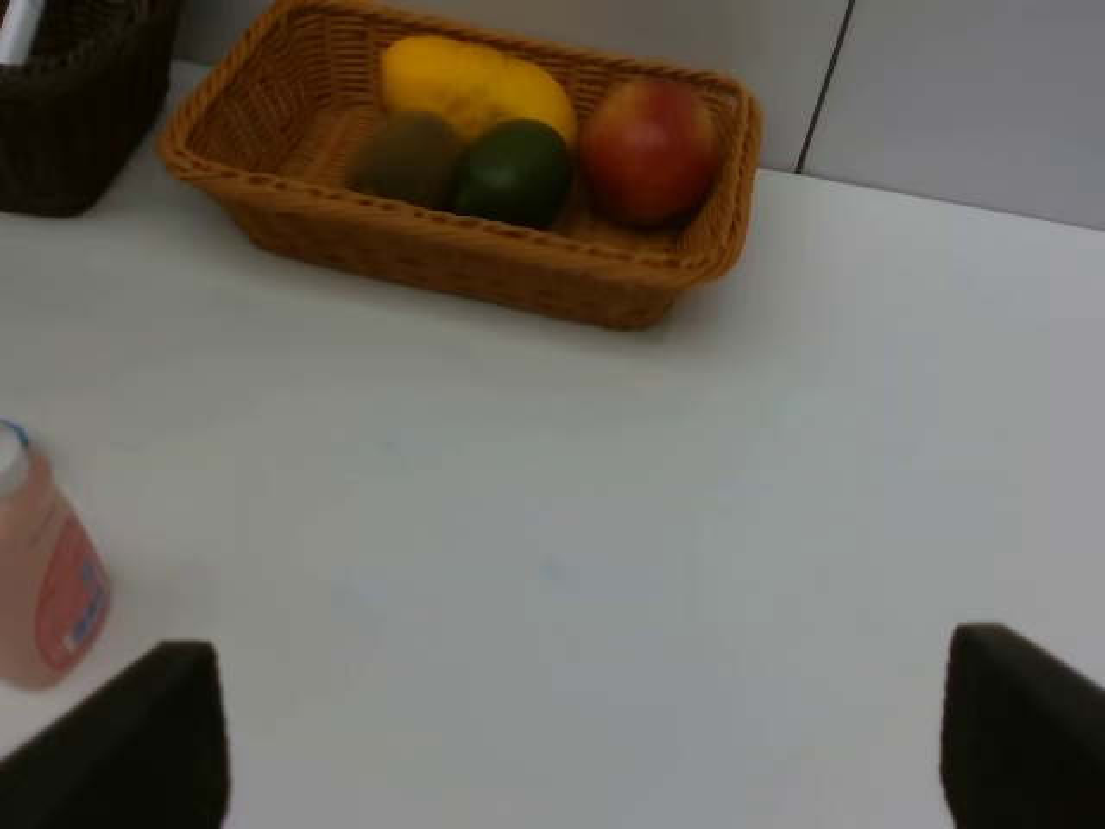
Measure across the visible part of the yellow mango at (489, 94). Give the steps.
Real span ≈ 11.5 cm
Edge pixels: (382, 74), (574, 111)
Apparent span = √((574 − 382)² + (111 − 74)²) = 196 px
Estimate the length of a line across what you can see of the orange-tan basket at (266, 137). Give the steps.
Real span ≈ 30.2 cm
Edge pixels: (185, 101), (748, 217)
Apparent span = √((748 − 185)² + (217 − 101)²) = 575 px
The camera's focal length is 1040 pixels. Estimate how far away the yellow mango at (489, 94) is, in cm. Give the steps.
Distance from the camera = focal length × real span / apparent span = 1040 × 11.5 / 196 = 61.0 cm
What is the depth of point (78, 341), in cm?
51.8
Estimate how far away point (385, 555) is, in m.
0.45
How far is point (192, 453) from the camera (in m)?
0.48
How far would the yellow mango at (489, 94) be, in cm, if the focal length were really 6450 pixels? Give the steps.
Distance from the camera = focal length × real span / apparent span = 6450 × 11.5 / 196 = 378.4 cm
